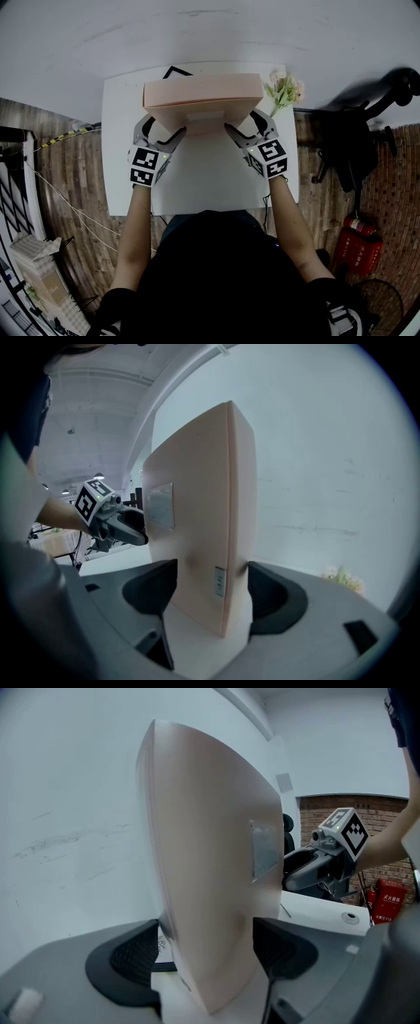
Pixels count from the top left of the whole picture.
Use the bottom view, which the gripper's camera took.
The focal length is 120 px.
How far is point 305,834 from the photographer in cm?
124.7

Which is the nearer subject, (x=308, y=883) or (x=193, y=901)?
(x=193, y=901)

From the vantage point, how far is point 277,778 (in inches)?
43.06

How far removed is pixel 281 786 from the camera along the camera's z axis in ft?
3.719

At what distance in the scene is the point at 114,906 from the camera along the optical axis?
10.01 inches

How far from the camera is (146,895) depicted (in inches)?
12.44

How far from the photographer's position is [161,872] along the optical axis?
0.053m

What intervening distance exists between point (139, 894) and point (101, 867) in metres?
0.128

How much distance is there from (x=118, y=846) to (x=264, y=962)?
353mm

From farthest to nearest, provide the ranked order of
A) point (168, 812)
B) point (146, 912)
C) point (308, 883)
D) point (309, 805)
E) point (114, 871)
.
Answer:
point (309, 805) > point (146, 912) > point (114, 871) > point (308, 883) > point (168, 812)

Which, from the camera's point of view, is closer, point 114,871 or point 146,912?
point 114,871

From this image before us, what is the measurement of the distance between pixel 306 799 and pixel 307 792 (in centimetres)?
16.6

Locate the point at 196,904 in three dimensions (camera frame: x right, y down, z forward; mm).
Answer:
(-8, 28, 64)

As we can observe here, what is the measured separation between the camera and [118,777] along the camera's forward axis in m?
0.239

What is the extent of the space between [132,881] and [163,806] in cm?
31.9

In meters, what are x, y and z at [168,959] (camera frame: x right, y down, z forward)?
(-0.086, 0.211, 0.185)

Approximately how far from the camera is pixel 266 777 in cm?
89.1

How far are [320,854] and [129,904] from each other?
46.4cm

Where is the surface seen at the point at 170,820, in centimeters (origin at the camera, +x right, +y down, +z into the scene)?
(-1.8, -1.7, 5.4)

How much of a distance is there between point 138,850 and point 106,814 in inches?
4.94

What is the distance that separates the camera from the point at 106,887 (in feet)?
0.793

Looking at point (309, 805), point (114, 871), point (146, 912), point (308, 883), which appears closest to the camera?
point (308, 883)

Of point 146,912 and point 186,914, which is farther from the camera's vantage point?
point 146,912
